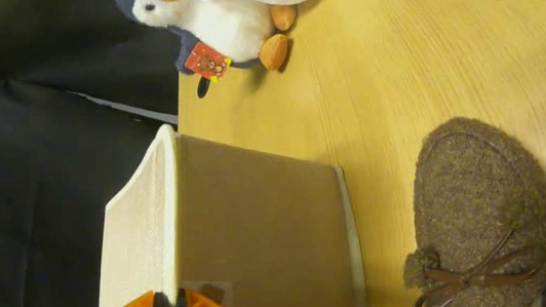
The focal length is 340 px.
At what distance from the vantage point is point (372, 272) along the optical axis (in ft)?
0.80

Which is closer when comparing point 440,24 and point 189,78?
point 440,24

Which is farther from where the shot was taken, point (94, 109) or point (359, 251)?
point (94, 109)

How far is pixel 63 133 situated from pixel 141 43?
413 mm

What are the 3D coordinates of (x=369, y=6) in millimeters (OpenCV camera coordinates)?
(107, -161, 298)

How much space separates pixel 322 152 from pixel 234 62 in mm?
178

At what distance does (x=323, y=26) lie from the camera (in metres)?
0.35

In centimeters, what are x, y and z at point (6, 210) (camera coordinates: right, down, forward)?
(-71.3, 19.0, 69.9)

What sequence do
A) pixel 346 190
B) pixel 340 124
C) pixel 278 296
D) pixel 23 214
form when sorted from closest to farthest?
pixel 278 296
pixel 346 190
pixel 340 124
pixel 23 214

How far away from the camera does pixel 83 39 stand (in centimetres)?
68.9

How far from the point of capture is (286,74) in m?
0.41

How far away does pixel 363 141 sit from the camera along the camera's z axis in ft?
0.95

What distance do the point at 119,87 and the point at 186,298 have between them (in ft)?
3.10

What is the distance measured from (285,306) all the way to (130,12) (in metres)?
0.38

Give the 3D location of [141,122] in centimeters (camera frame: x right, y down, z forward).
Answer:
(-41.7, -11.5, 101.3)

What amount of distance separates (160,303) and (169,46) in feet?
2.49

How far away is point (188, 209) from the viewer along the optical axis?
17.0 centimetres

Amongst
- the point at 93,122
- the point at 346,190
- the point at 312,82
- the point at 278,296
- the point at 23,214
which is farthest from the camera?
the point at 93,122

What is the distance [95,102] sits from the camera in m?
0.95

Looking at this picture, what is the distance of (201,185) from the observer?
183 millimetres

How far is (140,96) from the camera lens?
97.2 centimetres

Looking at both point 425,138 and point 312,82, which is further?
point 312,82

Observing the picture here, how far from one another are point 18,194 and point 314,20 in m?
0.89
